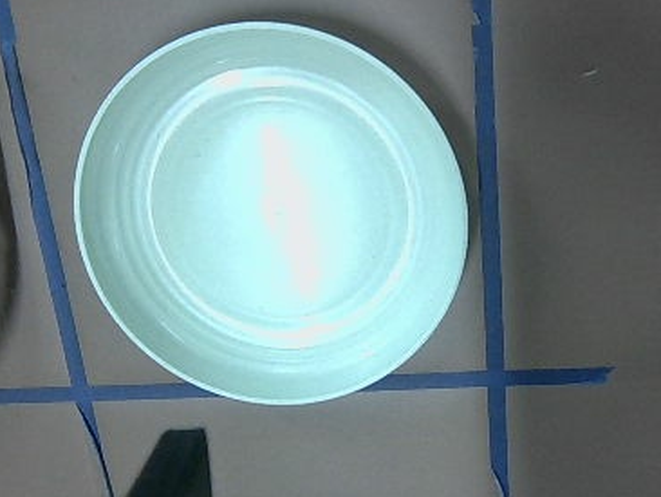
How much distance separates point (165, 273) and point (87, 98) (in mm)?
98

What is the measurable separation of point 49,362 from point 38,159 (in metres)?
0.12

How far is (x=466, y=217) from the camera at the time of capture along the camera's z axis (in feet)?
1.35

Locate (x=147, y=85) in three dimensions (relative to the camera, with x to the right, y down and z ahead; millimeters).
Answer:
(-88, -78, 414)

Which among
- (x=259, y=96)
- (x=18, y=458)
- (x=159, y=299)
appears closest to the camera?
(x=259, y=96)

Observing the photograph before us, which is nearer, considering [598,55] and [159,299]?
[598,55]

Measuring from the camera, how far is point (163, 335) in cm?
45.7

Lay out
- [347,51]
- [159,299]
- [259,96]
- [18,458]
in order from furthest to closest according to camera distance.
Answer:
[18,458], [159,299], [259,96], [347,51]

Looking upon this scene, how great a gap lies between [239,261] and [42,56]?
0.14 meters

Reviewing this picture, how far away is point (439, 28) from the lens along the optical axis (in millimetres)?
403

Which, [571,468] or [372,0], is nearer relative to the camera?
[372,0]

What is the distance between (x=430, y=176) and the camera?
412mm

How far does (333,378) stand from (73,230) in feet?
0.53

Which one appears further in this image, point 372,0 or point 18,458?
point 18,458

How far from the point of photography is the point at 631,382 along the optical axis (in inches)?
17.66

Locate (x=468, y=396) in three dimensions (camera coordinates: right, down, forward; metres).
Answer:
(0.077, 0.082, 0.465)

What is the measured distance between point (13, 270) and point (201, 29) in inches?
7.16

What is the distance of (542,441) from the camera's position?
0.47 meters

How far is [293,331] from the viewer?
0.46 meters

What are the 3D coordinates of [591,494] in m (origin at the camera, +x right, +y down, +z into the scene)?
(0.149, 0.141, 0.475)

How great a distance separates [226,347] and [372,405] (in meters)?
0.09

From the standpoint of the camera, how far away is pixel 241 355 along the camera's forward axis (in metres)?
0.46

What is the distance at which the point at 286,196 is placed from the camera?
0.43m
